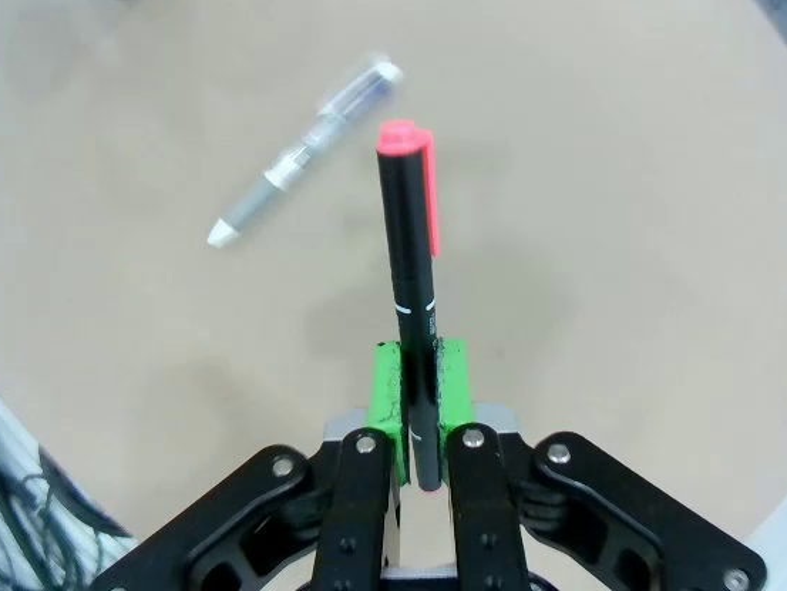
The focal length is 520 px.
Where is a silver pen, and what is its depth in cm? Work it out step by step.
Pixel: (374, 84)
Endpoints: (208, 240), (392, 64)
Size in pixels = √((392 − 208)² + (240 − 64)²) = 255 px
True size ≈ 14.3 cm
Distance from the camera = focal length × true size ÷ size in pixels = 520 × 14.3 ÷ 255 = 29.2 cm
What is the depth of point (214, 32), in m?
0.26
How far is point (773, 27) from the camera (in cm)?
27.3
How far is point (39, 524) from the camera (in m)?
0.44
